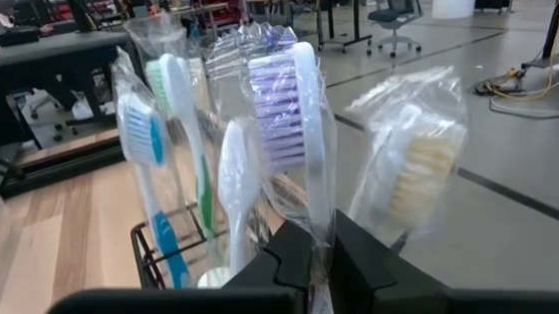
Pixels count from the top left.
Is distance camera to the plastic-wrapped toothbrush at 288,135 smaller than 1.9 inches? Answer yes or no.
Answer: No
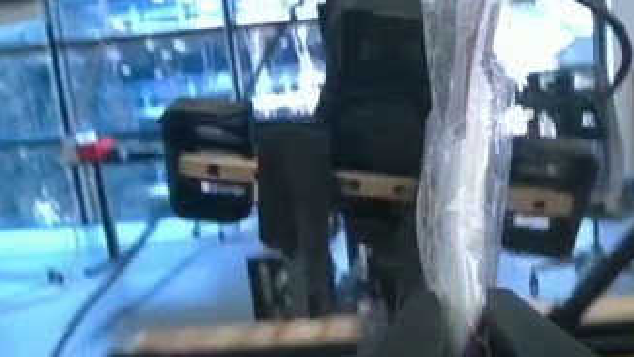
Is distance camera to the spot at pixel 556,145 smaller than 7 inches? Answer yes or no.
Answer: No
